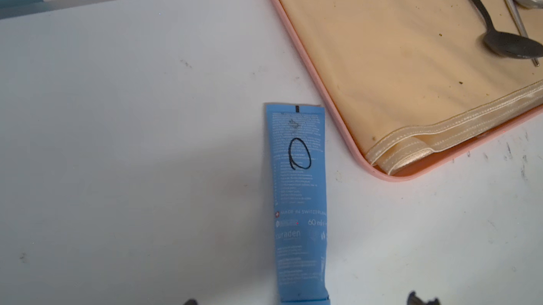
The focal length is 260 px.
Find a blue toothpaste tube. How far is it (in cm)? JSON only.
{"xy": [295, 121], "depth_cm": 19.1}
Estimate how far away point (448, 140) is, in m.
0.206
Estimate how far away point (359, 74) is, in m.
0.216
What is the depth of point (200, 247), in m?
0.162
